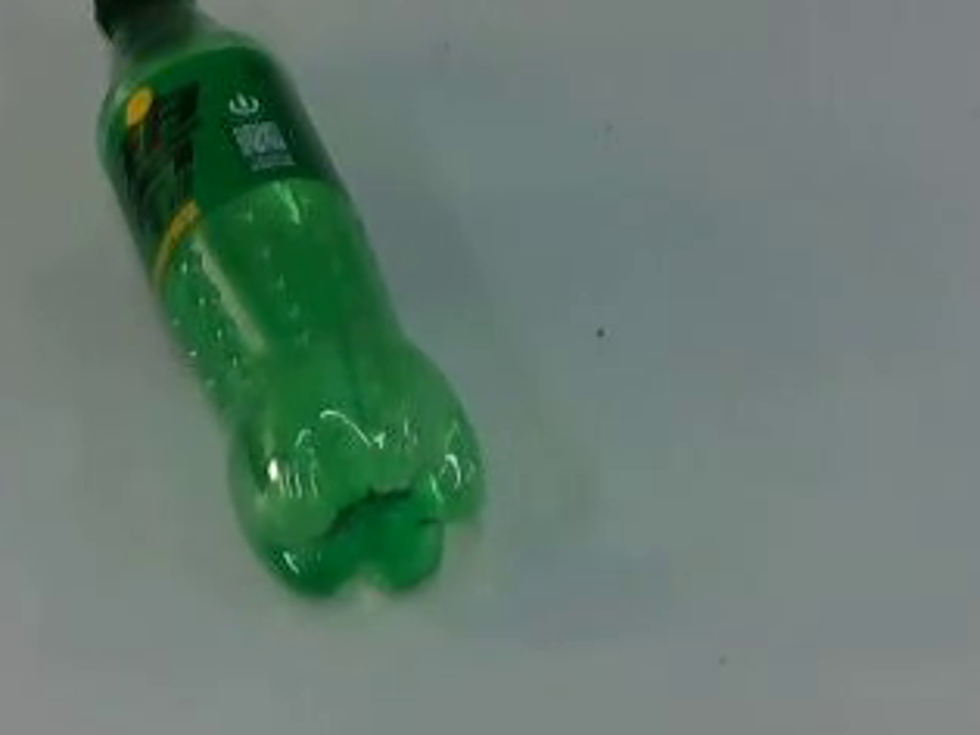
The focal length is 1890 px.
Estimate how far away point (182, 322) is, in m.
0.494
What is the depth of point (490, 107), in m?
0.591
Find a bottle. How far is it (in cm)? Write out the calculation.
Pixel: (353, 462)
Edges: (168, 316), (360, 220)
Apparent size = sqrt((360 - 168)**2 + (316 - 220)**2) = 215 px
True size ~ 5.6 cm
Distance = focal length * true size / apparent size = 1890 * 5.6 / 215 = 49.2 cm
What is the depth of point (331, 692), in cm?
45.4
